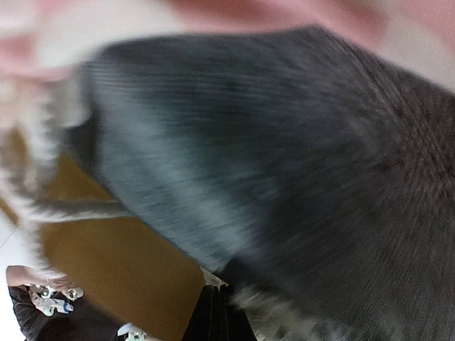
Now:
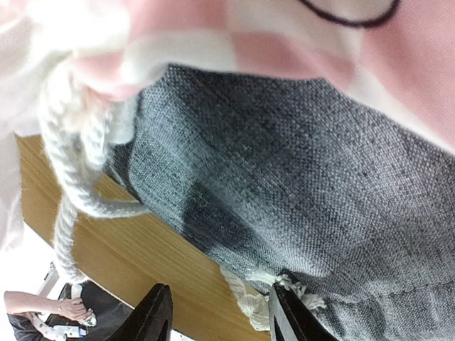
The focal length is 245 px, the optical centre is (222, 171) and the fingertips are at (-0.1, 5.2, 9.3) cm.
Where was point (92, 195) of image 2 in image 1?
[41, 201]
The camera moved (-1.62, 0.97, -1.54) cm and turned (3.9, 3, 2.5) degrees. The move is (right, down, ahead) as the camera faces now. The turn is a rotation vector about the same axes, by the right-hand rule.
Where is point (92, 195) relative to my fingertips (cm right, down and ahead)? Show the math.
In image 1: (41, 201)
Lens distortion: too large to triangulate
Depth: about 7.5 cm
Right of the camera: about -4.4 cm
Down from the camera: about 0.8 cm
Offset = (right, down, depth) - fingertips = (-4.4, 0.8, 7.5) - (-0.1, 5.2, 9.3) = (-4.3, -4.4, -1.8) cm
Between the fingers? no
